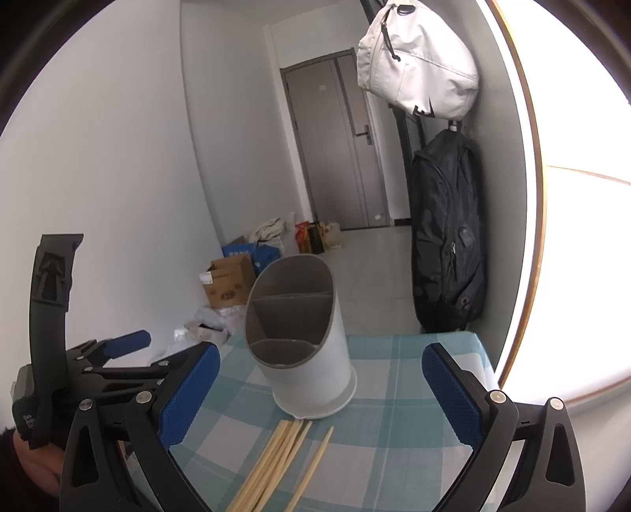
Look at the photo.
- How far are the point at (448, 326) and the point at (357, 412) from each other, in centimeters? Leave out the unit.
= 33.5
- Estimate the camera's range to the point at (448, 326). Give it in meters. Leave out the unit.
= 0.490
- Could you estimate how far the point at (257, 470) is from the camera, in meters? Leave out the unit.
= 0.201
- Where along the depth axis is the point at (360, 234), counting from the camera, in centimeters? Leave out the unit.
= 239.1
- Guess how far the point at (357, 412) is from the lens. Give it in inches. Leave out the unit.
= 10.4
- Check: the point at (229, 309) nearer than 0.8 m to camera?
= No
